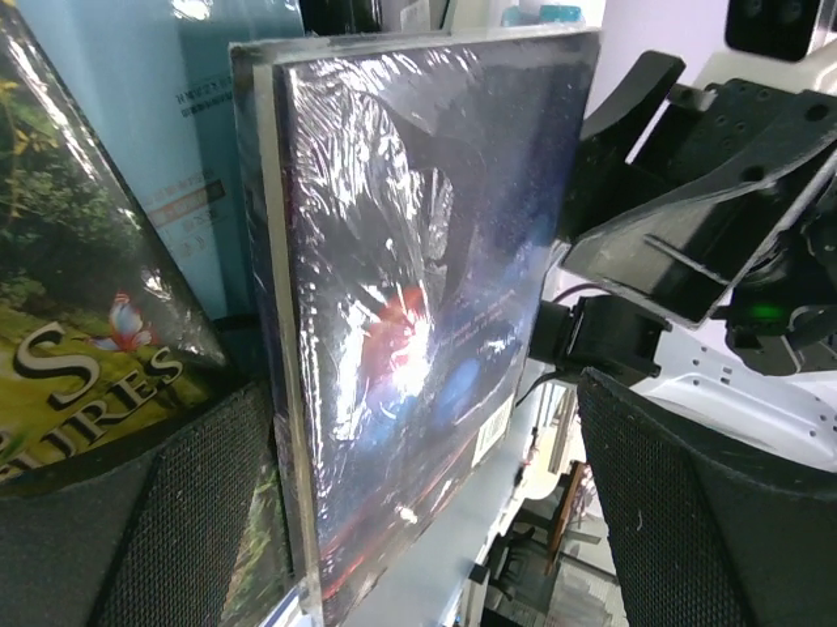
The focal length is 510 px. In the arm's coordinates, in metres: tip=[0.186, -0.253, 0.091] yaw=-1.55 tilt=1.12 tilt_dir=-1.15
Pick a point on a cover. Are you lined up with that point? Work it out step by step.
Cover: at (416, 157)
Going straight down, the gripper lands at: (379, 366)
Error right in the picture ≈ 0.011 m
Error up in the picture ≈ 0.061 m
Picture right, in the arm's axes = (cos(yaw), sin(yaw)) = (cos(-1.55), sin(-1.55)) = (0.021, -1.000)
Picture up, in the arm's axes = (-sin(yaw), cos(yaw)) = (1.000, 0.021)
Move = error right · picture right + error up · picture up = 0.011 · (0.021, -1.000) + 0.061 · (1.000, 0.021) = (0.061, -0.010) m
New position = tip + move = (0.186, -0.253) + (0.061, -0.010) = (0.247, -0.263) m
Length of the move = √(0.061² + (-0.010)²) = 0.062 m
Lined up (within 0.02 m)? 0.062 ≥ 0.02, so no
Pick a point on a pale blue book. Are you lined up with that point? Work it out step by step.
Pale blue book: at (144, 64)
Going straight down, the gripper lands at: (379, 366)
Error right in the picture ≈ -0.031 m
Error up in the picture ≈ 0.084 m
Picture right, in the arm's axes = (cos(yaw), sin(yaw)) = (cos(-1.55), sin(-1.55)) = (0.021, -1.000)
Picture up, in the arm's axes = (-sin(yaw), cos(yaw)) = (1.000, 0.021)
Move = error right · picture right + error up · picture up = -0.031 · (0.021, -1.000) + 0.084 · (1.000, 0.021) = (0.083, 0.033) m
New position = tip + move = (0.186, -0.253) + (0.083, 0.033) = (0.269, -0.220) m
Length of the move = √(0.083² + 0.033²) = 0.089 m
Lined up (within 0.02 m)? 0.089 ≥ 0.02, so no
